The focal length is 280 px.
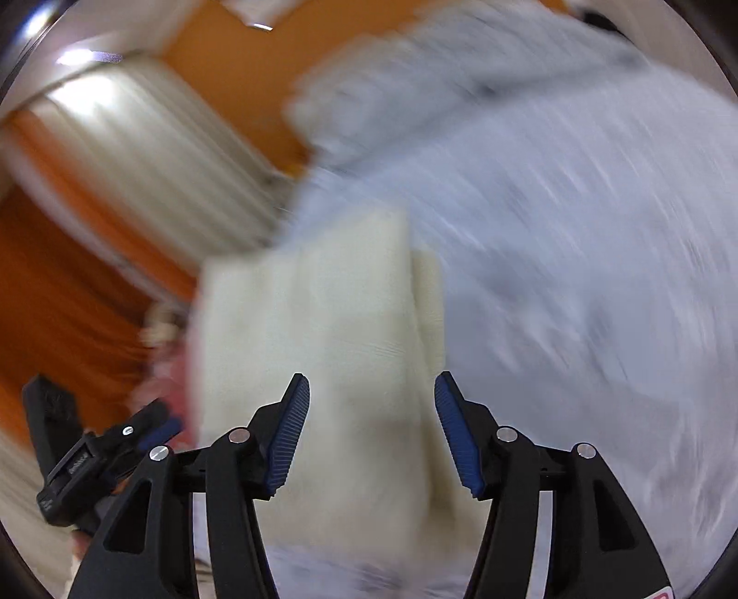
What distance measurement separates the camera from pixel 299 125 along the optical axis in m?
1.52

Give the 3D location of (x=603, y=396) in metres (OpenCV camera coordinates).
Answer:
(0.220, 0.081, 0.193)

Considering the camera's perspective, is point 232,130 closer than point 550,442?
No

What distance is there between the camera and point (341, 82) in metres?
1.29

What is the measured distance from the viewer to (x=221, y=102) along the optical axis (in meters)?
1.56

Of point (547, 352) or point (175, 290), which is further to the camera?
point (175, 290)

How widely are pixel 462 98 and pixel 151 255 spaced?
146.3 centimetres

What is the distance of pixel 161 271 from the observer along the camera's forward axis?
3.638 ft

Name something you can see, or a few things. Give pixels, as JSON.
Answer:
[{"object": "cream knit", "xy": [322, 332]}]

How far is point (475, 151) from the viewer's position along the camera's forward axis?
0.58 m

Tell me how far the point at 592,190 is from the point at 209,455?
1.698 feet

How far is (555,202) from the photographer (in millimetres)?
353

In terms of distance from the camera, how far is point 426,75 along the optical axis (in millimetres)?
912

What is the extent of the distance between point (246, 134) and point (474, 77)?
1.91m

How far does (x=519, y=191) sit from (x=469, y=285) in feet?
0.70

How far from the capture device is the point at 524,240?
356mm

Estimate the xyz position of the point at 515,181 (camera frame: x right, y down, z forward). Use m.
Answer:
(0.266, -0.236, 0.434)

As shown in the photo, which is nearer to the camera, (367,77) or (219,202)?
(367,77)
